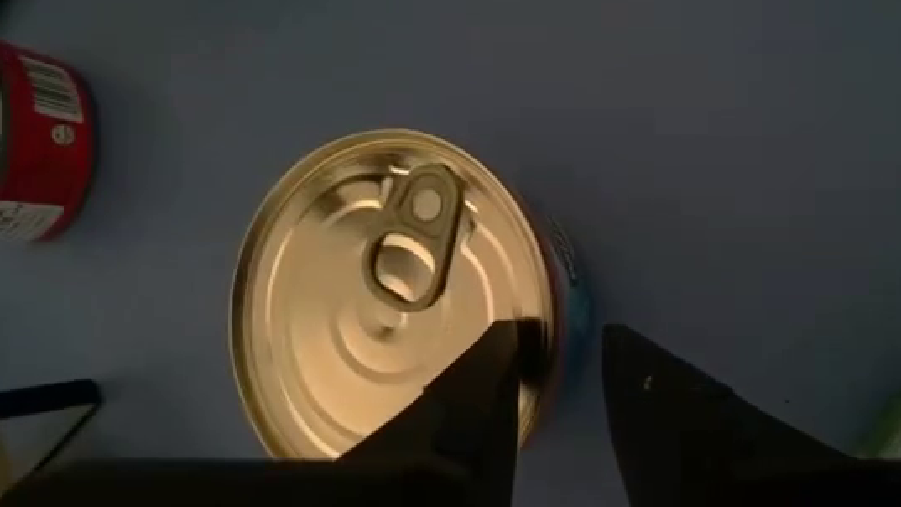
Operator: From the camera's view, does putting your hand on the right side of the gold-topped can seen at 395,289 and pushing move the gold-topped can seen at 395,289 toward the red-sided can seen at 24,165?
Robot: Yes
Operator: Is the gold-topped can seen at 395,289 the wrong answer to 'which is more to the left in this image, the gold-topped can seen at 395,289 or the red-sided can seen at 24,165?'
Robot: Yes
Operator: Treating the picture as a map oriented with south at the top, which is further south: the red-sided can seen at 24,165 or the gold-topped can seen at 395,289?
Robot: The red-sided can
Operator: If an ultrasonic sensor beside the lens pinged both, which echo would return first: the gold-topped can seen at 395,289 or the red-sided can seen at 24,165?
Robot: The gold-topped can
